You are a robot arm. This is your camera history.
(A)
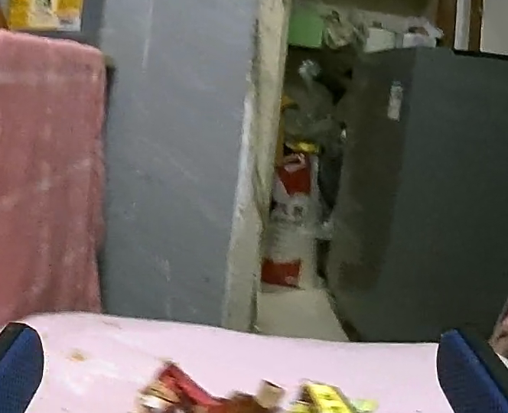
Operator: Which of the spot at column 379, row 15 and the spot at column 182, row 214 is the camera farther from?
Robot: The spot at column 379, row 15.
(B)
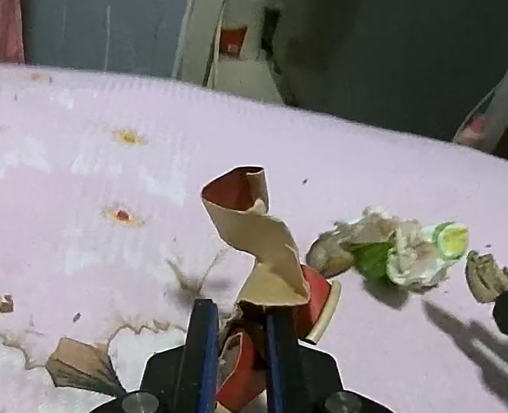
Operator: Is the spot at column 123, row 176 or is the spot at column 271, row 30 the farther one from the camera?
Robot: The spot at column 271, row 30.
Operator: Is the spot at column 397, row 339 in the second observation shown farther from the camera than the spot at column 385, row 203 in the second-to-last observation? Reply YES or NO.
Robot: NO.
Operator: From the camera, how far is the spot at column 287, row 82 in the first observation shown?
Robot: 1.686 m.
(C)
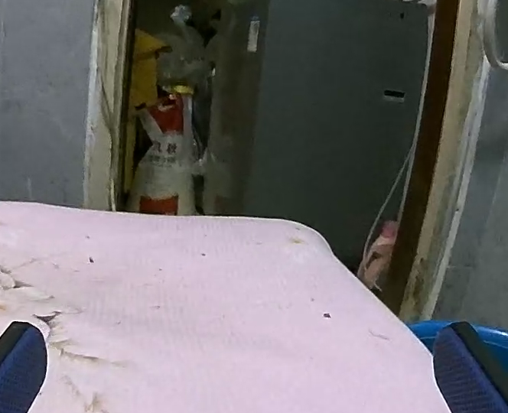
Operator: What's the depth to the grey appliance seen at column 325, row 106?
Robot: 1.226 m.
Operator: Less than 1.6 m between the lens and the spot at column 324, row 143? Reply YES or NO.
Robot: YES.
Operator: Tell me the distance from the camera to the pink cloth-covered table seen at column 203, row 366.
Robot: 0.238 m.
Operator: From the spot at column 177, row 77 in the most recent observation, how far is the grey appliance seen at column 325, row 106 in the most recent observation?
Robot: 0.760 m.
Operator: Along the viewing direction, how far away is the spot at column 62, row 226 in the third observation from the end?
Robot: 0.511 m.
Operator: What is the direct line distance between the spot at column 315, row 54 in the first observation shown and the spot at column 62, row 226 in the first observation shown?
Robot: 1.415 m.
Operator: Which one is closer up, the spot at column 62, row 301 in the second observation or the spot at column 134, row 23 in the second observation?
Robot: The spot at column 62, row 301 in the second observation.
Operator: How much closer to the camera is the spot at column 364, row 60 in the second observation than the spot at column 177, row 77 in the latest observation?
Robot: 0.721 m.
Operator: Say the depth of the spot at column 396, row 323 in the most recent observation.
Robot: 0.304 m.
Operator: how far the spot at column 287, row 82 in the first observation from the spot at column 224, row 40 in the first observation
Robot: 1.054 m.
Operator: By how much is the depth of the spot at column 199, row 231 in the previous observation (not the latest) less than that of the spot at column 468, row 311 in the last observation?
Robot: 0.846 m.
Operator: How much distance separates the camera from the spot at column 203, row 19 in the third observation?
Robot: 1.630 m.
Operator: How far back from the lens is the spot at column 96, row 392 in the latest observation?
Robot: 0.202 m.
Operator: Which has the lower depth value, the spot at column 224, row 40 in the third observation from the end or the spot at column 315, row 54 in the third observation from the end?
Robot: The spot at column 224, row 40 in the third observation from the end.
